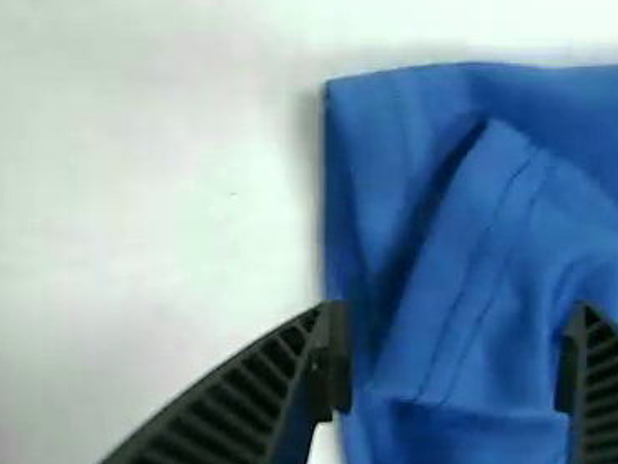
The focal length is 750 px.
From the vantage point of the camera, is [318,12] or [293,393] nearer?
[293,393]

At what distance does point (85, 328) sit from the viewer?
0.653 ft

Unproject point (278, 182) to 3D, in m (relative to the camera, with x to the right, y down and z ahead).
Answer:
(-0.007, -0.012, 0.181)

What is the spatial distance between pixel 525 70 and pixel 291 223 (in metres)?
0.066

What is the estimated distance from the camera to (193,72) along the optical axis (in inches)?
6.90

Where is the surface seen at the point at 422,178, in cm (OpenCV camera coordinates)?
(2.7, -1.3, 17.7)

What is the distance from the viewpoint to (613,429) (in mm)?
93

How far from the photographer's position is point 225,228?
0.187m

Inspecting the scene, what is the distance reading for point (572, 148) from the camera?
173 millimetres

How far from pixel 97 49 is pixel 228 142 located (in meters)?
0.035

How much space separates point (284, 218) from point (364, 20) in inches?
1.99

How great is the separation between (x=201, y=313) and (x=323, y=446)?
0.049m

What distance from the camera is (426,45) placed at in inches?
6.60

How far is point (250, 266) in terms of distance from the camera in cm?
18.9

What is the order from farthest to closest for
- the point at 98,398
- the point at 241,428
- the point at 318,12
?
the point at 98,398 > the point at 318,12 > the point at 241,428

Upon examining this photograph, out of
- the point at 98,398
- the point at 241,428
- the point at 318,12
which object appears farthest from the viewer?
the point at 98,398

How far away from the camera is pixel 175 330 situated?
0.646ft

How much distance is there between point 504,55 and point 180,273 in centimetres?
9.5

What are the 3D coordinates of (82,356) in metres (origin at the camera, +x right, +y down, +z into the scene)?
(-0.058, 0.032, 0.202)

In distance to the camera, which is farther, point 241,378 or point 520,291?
point 520,291

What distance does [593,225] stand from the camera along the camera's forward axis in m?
0.175

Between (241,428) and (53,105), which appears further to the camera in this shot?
(53,105)
